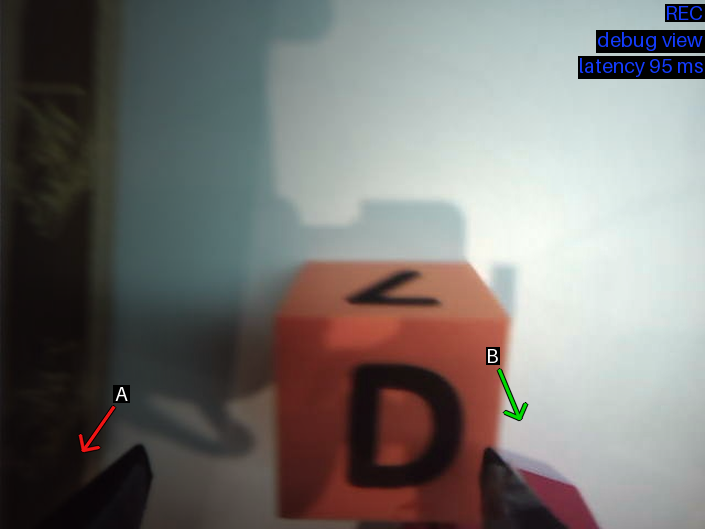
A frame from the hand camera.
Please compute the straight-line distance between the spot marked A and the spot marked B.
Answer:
about 14.4 centimetres
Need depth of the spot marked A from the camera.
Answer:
about 16.4 centimetres
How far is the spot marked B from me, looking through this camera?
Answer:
about 16.7 centimetres
